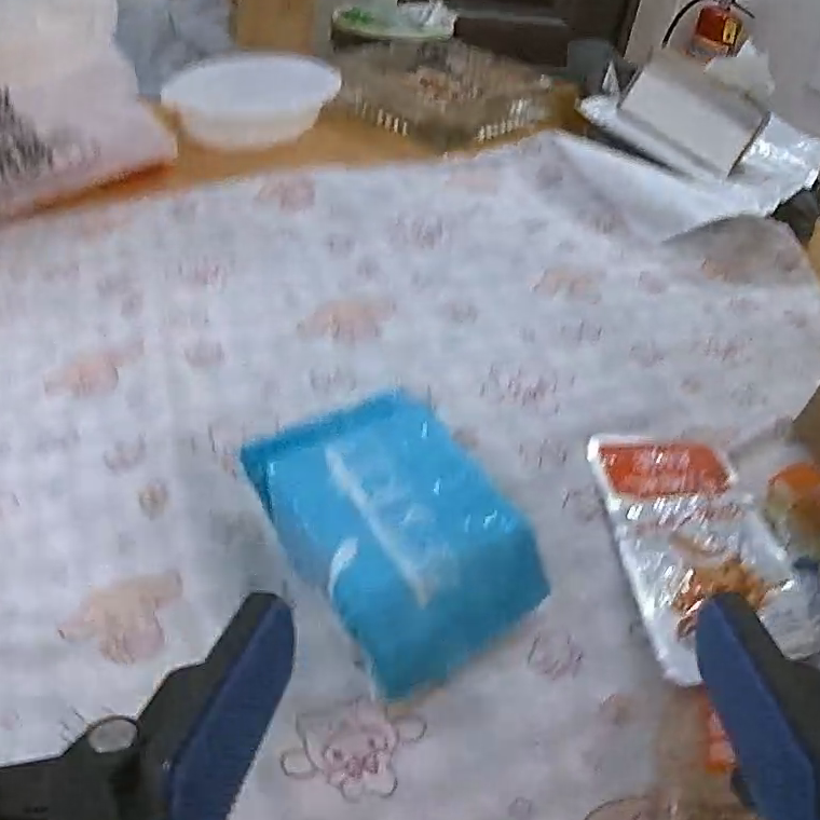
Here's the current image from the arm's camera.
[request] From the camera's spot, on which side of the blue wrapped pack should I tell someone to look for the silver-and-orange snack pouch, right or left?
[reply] right
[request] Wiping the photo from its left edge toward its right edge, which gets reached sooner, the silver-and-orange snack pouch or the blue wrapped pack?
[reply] the blue wrapped pack
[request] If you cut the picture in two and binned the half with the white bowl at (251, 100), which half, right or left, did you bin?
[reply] left
